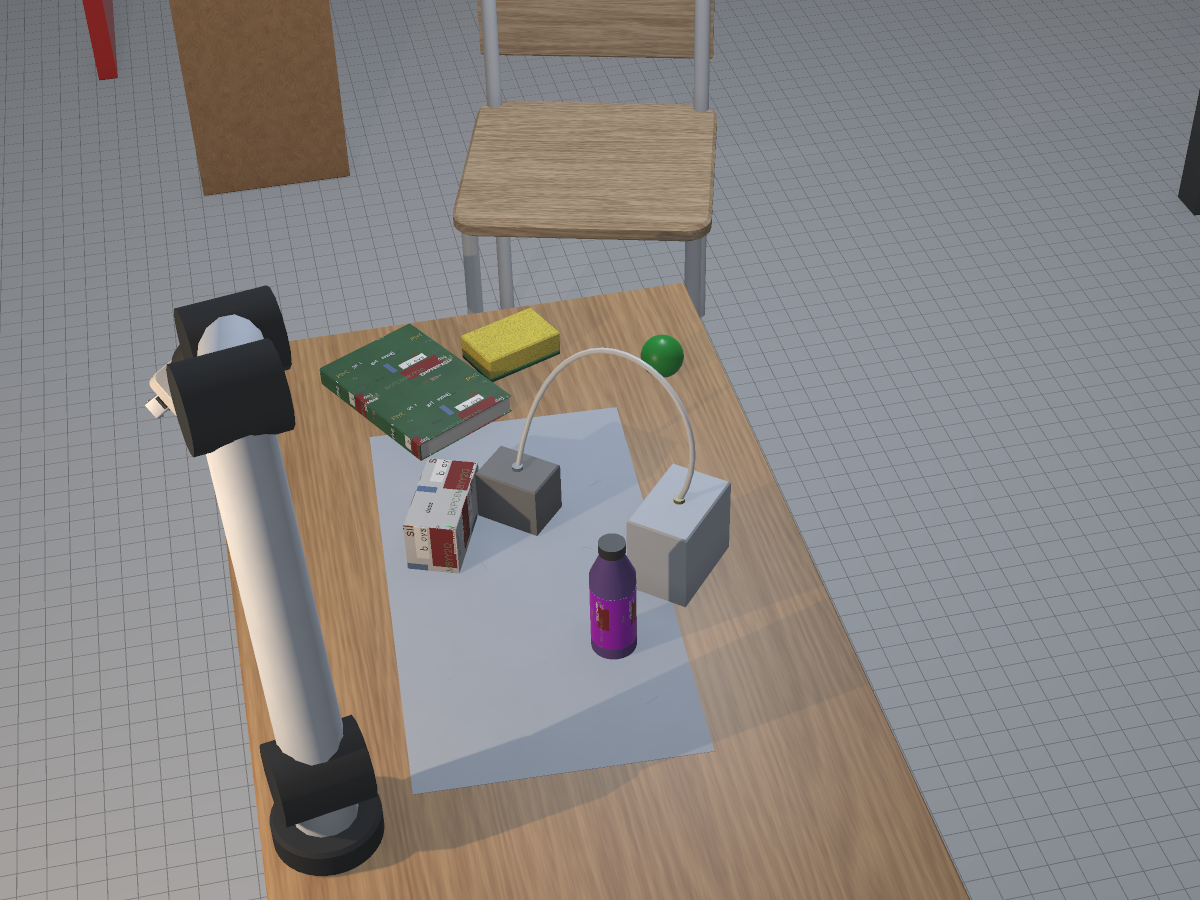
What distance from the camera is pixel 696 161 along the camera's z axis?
3334 mm

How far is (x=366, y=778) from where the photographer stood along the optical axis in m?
1.843

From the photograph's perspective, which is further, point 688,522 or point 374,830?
point 688,522

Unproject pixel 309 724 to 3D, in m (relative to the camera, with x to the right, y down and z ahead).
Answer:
(-0.277, 0.261, 1.811)

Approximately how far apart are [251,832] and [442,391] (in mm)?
786

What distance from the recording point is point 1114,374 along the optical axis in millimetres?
3592

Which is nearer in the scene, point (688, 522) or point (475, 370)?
point (688, 522)

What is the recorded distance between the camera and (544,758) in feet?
6.562

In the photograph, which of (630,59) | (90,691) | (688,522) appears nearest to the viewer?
(688,522)

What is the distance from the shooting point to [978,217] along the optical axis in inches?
158.16

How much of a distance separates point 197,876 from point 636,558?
97.4 centimetres

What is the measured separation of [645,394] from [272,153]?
1896 millimetres

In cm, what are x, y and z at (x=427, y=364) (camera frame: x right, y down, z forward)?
(-22.6, -11.2, 249.2)

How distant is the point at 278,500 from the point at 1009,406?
2.084 metres

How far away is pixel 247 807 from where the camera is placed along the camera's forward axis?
111.27 inches

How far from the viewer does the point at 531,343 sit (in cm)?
250.6

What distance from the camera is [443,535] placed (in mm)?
2184
